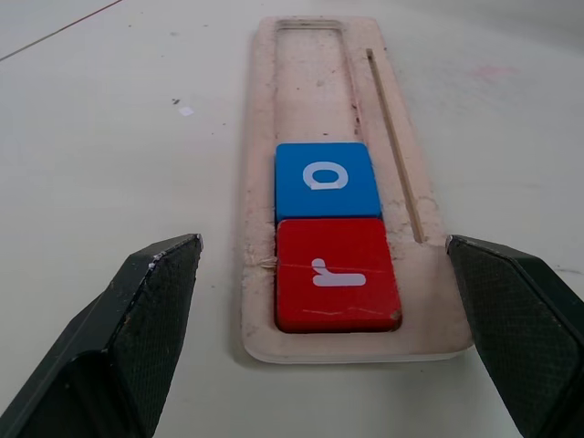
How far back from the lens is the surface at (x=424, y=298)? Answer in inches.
3.6
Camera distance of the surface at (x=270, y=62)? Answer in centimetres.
14.7
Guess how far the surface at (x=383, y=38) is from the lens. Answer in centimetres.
16.3
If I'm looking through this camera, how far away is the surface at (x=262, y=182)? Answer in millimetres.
111
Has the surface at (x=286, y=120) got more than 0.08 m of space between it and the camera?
Yes.
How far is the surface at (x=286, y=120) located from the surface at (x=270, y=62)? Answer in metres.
0.034
